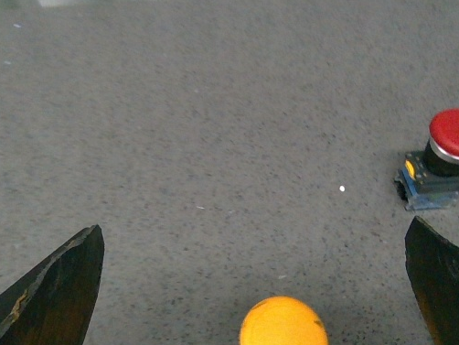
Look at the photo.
Which way is the yellow button located at (282, 337) from the hand, and how far along each of the hand's axes? -> Right by 2.1 cm / down by 7.6 cm / forward by 2.0 cm
